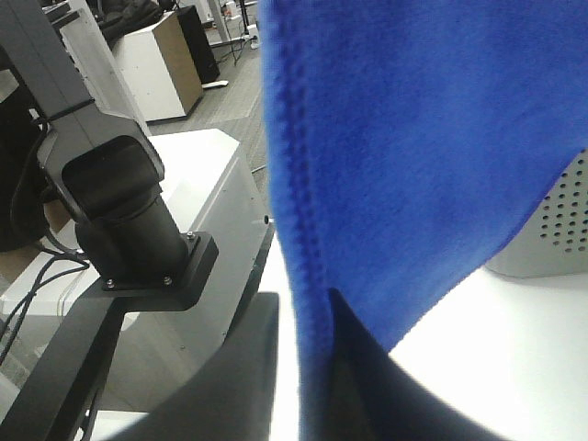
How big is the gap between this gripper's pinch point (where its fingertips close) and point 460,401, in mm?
294

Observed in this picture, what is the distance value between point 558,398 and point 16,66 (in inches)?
19.76

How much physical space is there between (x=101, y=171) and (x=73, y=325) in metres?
0.190

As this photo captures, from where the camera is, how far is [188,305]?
51.8 centimetres

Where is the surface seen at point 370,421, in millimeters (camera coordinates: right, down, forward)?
(11, 30, 64)

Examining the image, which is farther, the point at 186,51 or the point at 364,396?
the point at 186,51

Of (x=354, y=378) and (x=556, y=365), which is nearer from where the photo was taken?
(x=354, y=378)

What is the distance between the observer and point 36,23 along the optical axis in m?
0.391

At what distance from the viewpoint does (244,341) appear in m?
0.090

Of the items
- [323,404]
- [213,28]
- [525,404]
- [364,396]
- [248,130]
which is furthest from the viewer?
[213,28]

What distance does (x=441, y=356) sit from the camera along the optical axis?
0.390 metres

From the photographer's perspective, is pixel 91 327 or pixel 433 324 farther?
pixel 91 327

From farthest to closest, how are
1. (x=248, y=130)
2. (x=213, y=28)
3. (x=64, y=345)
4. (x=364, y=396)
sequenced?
(x=213, y=28)
(x=248, y=130)
(x=64, y=345)
(x=364, y=396)

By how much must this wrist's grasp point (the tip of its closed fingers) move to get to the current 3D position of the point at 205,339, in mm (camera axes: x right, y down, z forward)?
(-205, 279, 941)

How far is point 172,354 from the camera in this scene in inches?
39.41

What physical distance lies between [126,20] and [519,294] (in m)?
2.572

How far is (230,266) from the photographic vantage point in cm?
124.1

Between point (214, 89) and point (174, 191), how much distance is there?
1.874 meters

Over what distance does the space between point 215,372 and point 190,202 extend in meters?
1.143

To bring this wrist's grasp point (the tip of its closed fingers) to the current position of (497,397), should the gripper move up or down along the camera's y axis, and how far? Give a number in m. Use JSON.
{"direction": "down", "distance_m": 0.115}

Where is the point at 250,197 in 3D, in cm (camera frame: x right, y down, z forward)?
(-13.9, -2.4, 145.8)

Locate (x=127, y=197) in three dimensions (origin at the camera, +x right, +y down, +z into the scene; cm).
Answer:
(-17.0, -0.7, 47.1)

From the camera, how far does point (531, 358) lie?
36.8cm

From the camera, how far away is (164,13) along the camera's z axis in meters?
2.710

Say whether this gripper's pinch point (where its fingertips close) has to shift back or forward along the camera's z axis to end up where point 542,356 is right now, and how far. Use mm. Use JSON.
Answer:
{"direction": "forward", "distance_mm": 246}

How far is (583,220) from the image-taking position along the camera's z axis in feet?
1.200

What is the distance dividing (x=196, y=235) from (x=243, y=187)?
2.780ft
